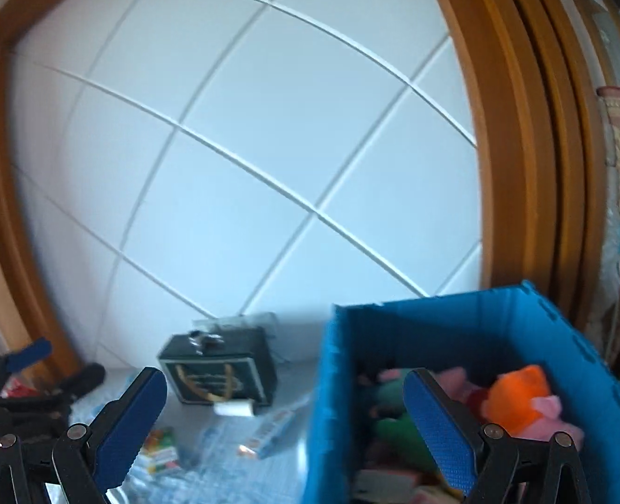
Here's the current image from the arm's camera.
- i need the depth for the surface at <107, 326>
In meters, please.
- 0.816 m.
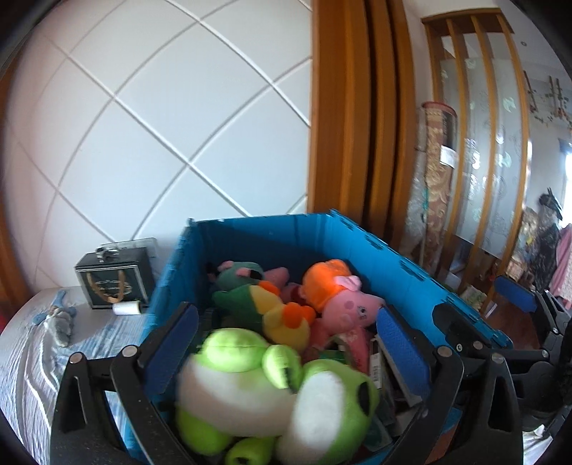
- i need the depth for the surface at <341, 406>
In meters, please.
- 0.145 m.
